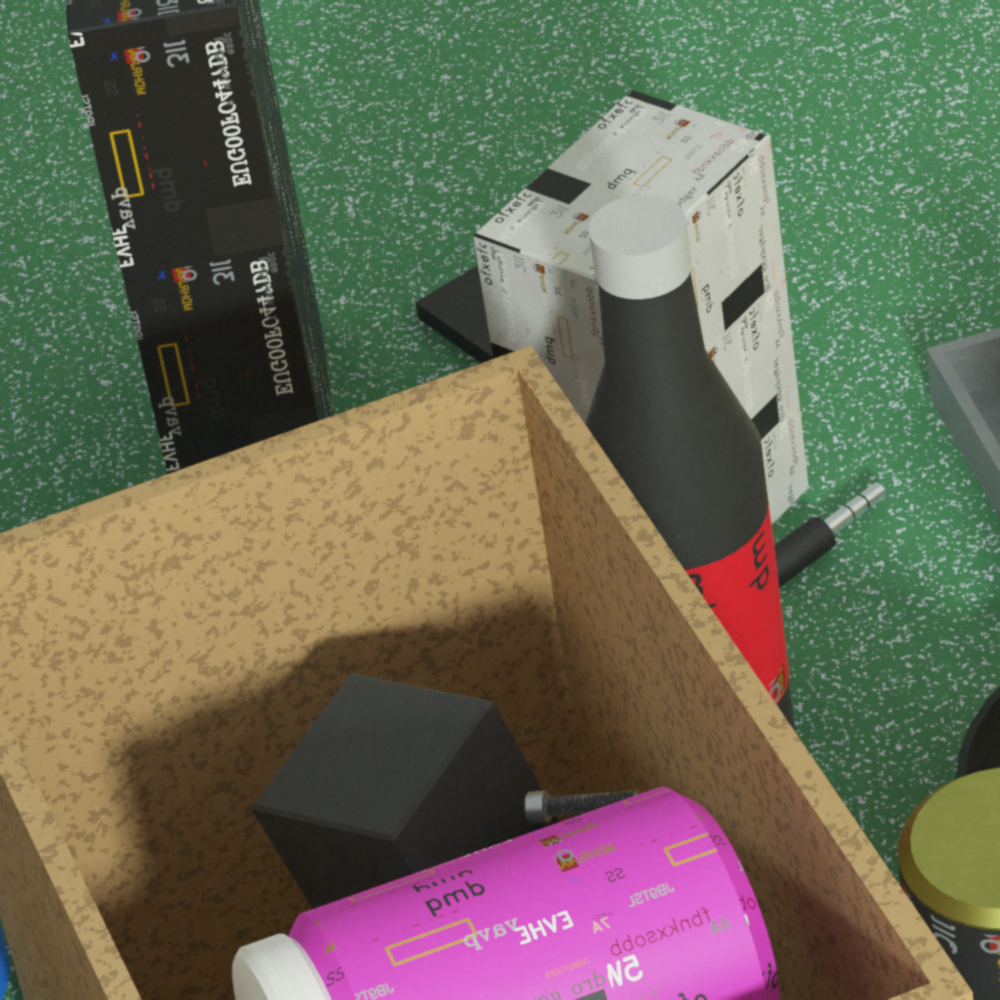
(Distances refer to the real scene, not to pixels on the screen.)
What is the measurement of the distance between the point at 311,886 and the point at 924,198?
20.48 inches

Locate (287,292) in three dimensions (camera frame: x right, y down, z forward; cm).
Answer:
(-7.0, -6.8, 155.2)

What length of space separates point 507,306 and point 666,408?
12.9 centimetres

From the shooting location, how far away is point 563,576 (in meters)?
1.453

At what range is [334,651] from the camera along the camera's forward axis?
4.774ft

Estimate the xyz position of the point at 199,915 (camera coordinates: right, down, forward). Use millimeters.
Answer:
(-95, 132, 1499)

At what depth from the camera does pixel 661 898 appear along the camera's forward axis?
123.5cm

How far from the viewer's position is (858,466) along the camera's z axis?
66.90 inches

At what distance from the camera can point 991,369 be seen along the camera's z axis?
67.46 inches

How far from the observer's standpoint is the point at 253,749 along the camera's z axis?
146.6 cm

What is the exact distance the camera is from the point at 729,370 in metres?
1.620

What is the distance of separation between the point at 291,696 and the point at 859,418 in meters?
0.337

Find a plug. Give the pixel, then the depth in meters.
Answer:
[820,534], 1.657 meters

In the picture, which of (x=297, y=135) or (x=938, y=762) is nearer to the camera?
(x=938, y=762)

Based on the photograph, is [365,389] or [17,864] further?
[365,389]

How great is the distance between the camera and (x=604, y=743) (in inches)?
58.23

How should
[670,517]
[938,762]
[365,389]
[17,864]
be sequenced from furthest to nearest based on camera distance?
[365,389], [938,762], [670,517], [17,864]

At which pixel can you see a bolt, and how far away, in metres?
(550,807), 1.372 metres

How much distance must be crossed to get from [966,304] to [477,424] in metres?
0.386
